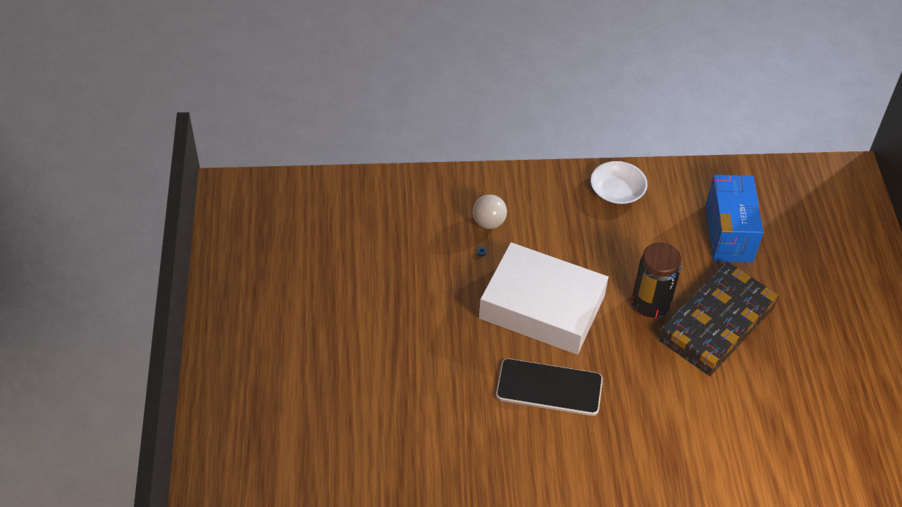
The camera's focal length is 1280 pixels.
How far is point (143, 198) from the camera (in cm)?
328.0
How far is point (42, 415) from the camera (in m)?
2.875
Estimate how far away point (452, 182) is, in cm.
218.0
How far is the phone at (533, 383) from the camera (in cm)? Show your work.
Actual span ≈ 15.5 cm
Edge pixels: (498, 378), (600, 395)
Span in the image = √((600 - 498)² + (395 - 378)²) = 103 px
Depth = focal length · actual span / span in the image = 1280 · 15.5 / 103 = 192.6 cm
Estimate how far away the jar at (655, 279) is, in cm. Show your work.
Actual span ≈ 6.0 cm
Edge pixels: (637, 275), (676, 285)
Span in the image = √((676 - 637)² + (285 - 275)²) = 40 px
Depth = focal length · actual span / span in the image = 1280 · 6.0 / 40 = 192.0 cm
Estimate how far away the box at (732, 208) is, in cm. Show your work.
Actual span ≈ 14.2 cm
Edge pixels: (728, 175), (740, 261)
Span in the image = √((740 - 728)² + (261 - 175)²) = 87 px
Depth = focal length · actual span / span in the image = 1280 · 14.2 / 87 = 208.9 cm
